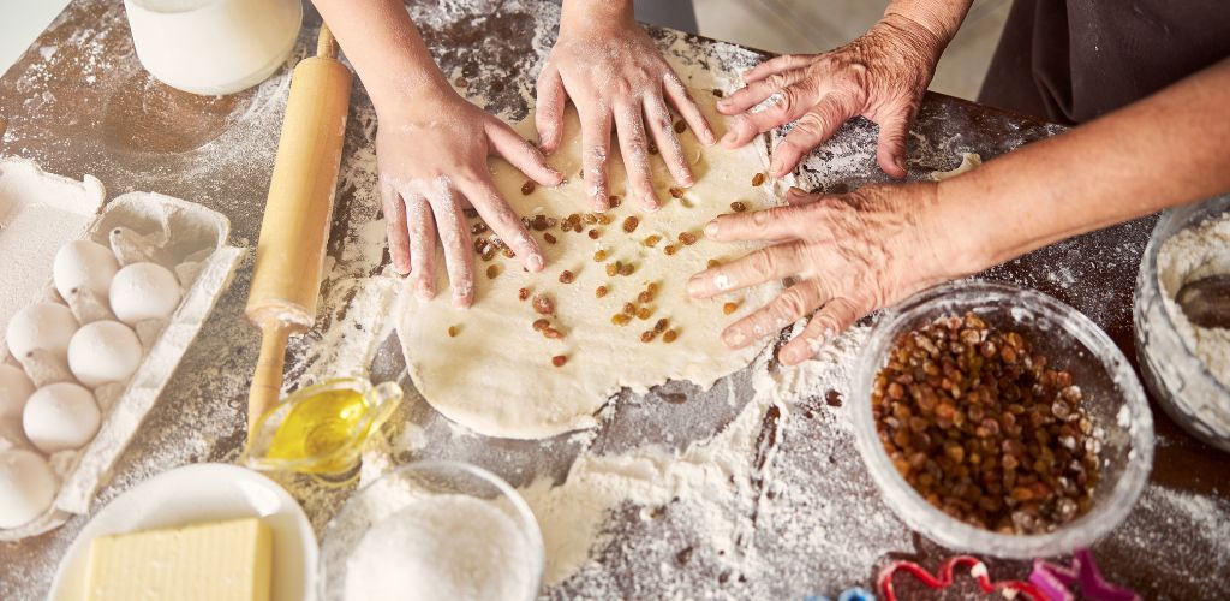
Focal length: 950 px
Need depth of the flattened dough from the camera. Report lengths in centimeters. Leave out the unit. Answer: 73.6
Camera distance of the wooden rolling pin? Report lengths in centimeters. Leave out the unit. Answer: 75.6
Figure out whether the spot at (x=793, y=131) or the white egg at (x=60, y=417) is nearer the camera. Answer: white egg at (x=60, y=417)
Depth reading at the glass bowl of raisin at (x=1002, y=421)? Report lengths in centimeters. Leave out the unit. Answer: 65.2
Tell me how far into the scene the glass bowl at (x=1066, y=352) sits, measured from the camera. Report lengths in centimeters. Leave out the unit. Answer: 69.2
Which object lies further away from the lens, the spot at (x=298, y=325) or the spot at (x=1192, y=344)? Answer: spot at (x=298, y=325)
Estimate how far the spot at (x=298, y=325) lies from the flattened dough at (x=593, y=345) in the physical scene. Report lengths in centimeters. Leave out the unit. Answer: 23.1
